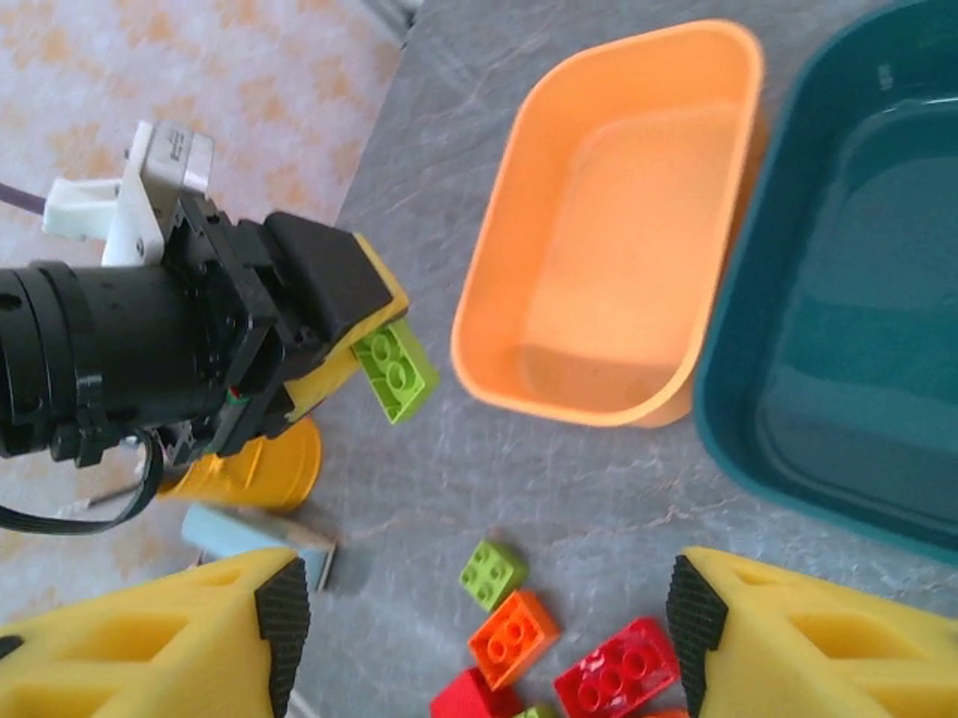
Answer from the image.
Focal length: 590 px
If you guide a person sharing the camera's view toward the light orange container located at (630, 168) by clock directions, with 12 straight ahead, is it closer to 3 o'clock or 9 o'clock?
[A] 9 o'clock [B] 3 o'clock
B

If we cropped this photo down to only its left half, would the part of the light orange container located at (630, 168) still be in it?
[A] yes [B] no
B

